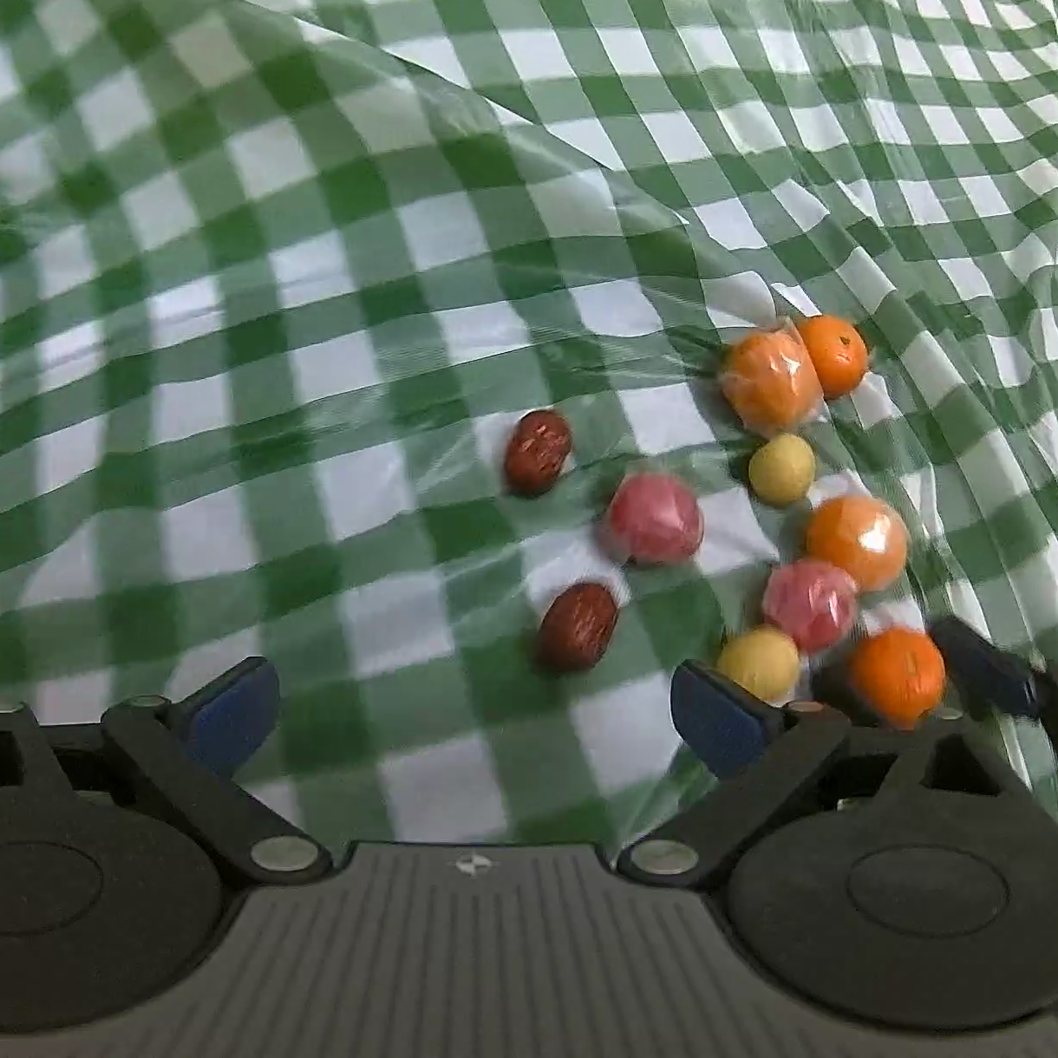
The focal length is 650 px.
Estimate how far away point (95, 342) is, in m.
0.253
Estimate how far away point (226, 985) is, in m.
0.039
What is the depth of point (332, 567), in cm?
21.2
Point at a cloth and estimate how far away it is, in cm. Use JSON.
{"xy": [201, 253], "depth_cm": 26.2}
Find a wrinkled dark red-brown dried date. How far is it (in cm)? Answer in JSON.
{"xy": [538, 445], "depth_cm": 22.1}
